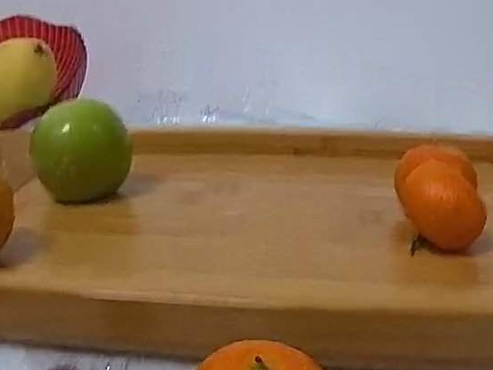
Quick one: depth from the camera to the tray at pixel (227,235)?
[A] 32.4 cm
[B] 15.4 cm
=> A
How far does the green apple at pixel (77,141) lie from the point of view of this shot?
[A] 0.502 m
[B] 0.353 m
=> B
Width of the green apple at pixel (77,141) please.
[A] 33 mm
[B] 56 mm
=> B
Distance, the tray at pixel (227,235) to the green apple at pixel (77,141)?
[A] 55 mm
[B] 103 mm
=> B
